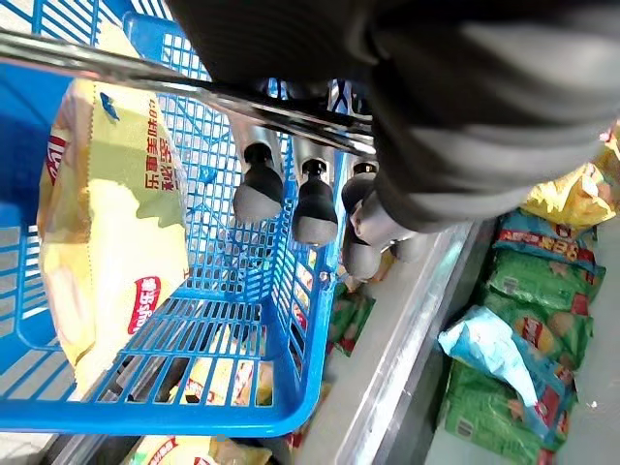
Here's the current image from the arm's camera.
| measured depth of pixel (379,97) (cm) | 6 |
| line length pixel (33,37) to pixel (149,152) (cm) | 10 |
| Distance (pixel (379,97), pixel (238,231)) (cm) | 36 |
| depth order pixel (149,152) vs pixel (111,65) - farther | pixel (149,152) |
| pixel (33,37) vs pixel (87,244) nearer | pixel (33,37) |
| d(pixel (257,267), pixel (87,244)) (cm) | 26 |
